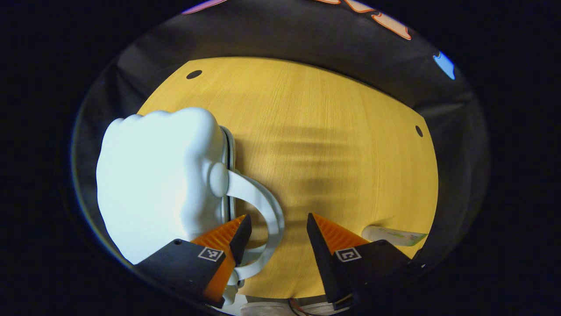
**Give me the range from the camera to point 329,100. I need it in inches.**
That's 13.0 inches.

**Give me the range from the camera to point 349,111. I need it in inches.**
That's 12.8 inches.

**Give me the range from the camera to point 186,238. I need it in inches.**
That's 3.5 inches.

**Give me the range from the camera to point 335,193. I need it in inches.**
That's 9.9 inches.

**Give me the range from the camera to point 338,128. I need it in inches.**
That's 11.8 inches.

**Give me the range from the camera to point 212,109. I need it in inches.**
That's 11.0 inches.

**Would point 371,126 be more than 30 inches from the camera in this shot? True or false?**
False.

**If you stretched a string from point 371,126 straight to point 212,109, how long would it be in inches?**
Looks like 16.4 inches.

